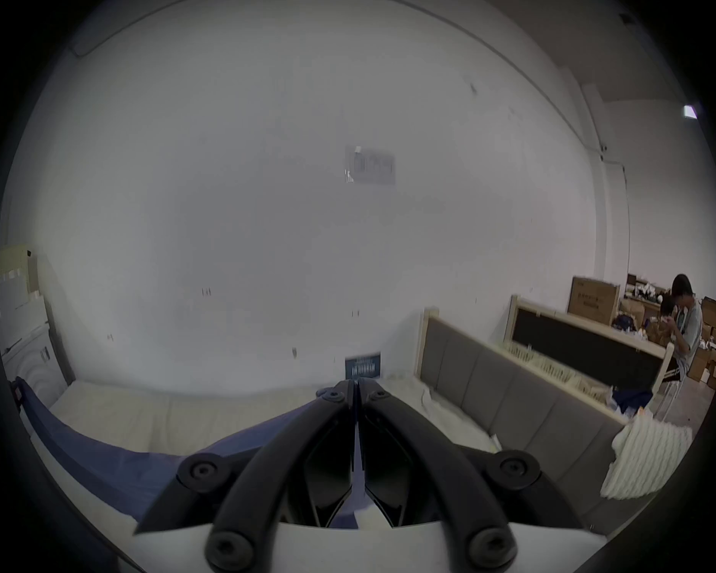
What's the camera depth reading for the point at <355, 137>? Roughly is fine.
78 centimetres.
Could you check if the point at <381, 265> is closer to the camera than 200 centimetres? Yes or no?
Yes.
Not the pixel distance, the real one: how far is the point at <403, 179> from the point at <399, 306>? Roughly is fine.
58 centimetres.
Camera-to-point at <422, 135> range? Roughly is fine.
86 centimetres.
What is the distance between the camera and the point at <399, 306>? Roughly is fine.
99 centimetres.
